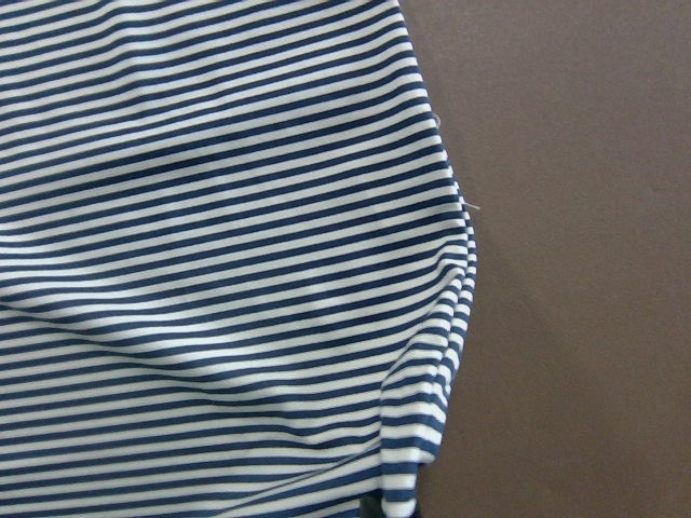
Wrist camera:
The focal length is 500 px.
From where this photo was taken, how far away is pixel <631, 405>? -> 18.4 cm
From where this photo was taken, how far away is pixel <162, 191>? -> 20.5 cm
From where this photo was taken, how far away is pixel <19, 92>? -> 21.6 cm
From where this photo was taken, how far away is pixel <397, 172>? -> 19.4 cm
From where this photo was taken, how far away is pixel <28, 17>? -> 21.7 cm
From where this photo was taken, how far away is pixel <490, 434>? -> 18.9 cm
